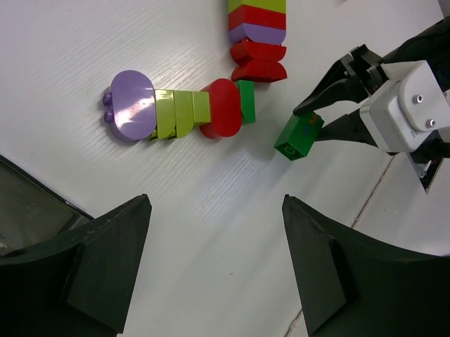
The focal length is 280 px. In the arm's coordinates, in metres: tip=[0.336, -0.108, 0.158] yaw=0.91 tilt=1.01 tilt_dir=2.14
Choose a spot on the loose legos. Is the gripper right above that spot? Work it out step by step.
Loose legos: pixel (183, 112)
Going straight down, the gripper lands at: (151, 193)
Offset right in the picture ~ 0.024 m
Offset up in the picture ~ 0.080 m
Picture right, in the arm's axes = (cos(yaw), sin(yaw)) = (cos(0.91), sin(0.91)) = (0.614, 0.790)
Picture up, in the arm's axes = (-sin(yaw), cos(yaw)) = (-0.790, 0.614)
Move = offset right * picture right + offset up * picture up = 0.024 * (0.614, 0.790) + 0.080 * (-0.790, 0.614) = (-0.048, 0.068) m
Target = tip + move = (0.336, -0.108) + (-0.048, 0.068) = (0.288, -0.040) m
Distance to move = sqrt((-0.048)**2 + 0.068**2) = 0.083 m
Lined up (within 0.02 m)? 0.083 >= 0.02, so no
